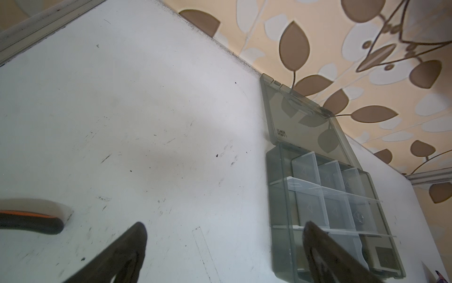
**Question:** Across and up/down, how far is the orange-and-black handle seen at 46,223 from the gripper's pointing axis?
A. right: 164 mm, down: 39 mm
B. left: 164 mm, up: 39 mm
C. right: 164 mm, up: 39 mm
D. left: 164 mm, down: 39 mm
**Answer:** D.

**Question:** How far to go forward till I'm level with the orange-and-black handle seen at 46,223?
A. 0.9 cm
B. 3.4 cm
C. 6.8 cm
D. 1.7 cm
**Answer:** B.

